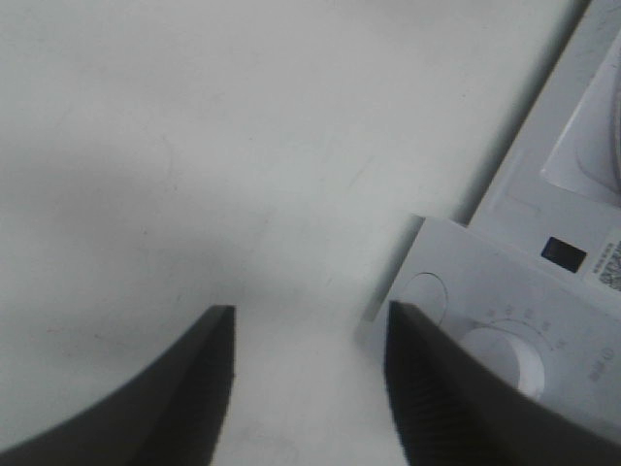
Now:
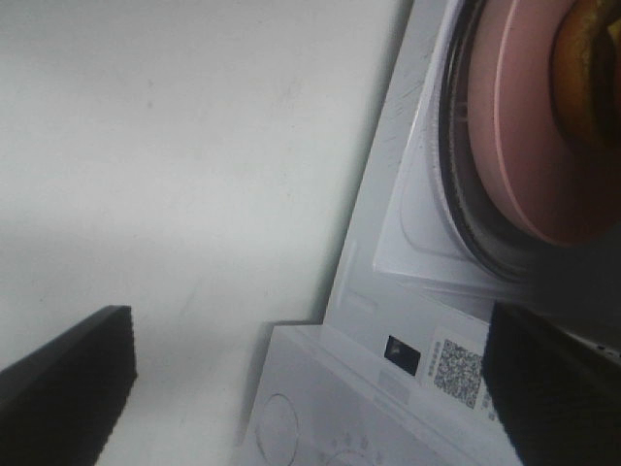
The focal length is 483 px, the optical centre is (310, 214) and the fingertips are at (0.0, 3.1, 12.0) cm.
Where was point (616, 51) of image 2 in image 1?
out of view
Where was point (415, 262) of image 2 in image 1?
[579, 182]
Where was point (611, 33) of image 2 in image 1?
out of view
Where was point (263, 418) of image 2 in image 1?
[404, 294]
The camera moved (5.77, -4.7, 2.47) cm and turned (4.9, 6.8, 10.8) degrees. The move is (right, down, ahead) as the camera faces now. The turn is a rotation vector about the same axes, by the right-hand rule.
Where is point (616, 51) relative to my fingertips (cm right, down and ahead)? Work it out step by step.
Match in image 1: out of view, so can't triangulate
Depth ≈ 27.9 cm
Right of the camera ≈ 17.5 cm
Down from the camera ≈ -9.3 cm
From the fingertips = (right, down, depth) − fingertips = (17.5, -9.3, 27.9) − (0.0, 3.1, 12.0) = (17.5, -12.4, 15.9) cm
Would the fingertips close on that exact spot? no
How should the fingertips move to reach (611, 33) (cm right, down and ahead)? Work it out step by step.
Match in image 1: out of view, so can't triangulate
Depth ≈ 27.5 cm
Right of the camera ≈ 16.9 cm
Down from the camera ≈ -10.2 cm
From the fingertips = (right, down, depth) − fingertips = (16.9, -10.2, 27.5) − (0.0, 3.1, 12.0) = (16.9, -13.3, 15.5) cm
Would the fingertips close on that exact spot? no
